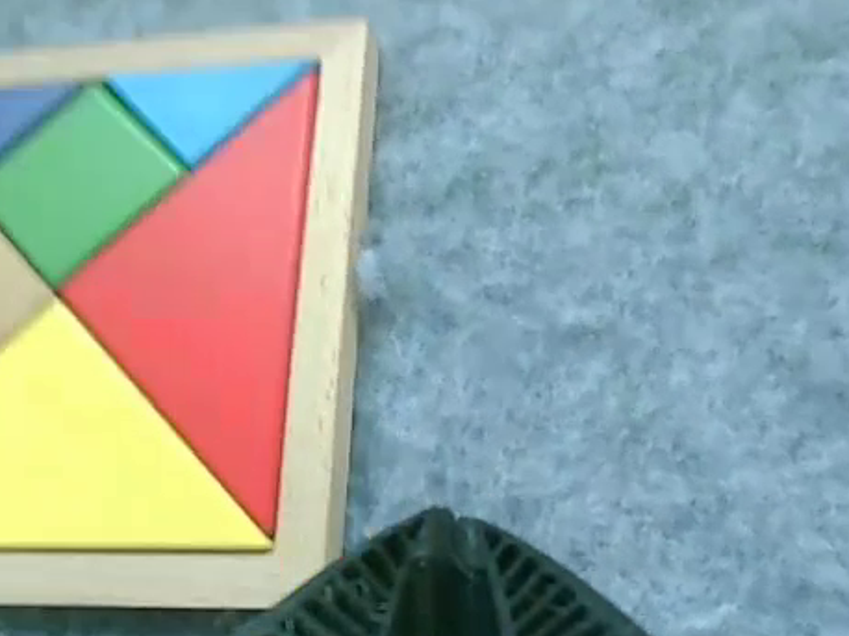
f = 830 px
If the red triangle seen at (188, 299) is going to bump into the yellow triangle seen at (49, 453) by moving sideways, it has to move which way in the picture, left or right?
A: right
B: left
B
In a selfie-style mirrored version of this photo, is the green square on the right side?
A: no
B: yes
B
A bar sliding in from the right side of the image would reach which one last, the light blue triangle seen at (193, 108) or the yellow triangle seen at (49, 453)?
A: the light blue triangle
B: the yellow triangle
B
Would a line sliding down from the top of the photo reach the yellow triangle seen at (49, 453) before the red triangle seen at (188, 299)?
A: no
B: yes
A
